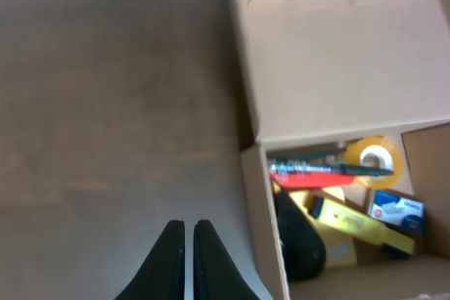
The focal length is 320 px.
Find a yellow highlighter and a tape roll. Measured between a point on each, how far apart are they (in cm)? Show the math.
Yellow highlighter: pixel (332, 213), depth: about 32.1 cm
Tape roll: pixel (371, 149), depth: about 34.2 cm
Gap in the image plane: about 8.3 cm
Depth gap = 34.2 - 32.1 = 2.1 cm
Straight-line distance = sqrt(gap in the image plane^2 + depth gap^2) = sqrt(8.3^2 + 2.1^2) = 8.6 cm
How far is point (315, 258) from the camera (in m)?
0.314
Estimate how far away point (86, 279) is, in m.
0.337
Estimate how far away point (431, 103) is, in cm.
26.7
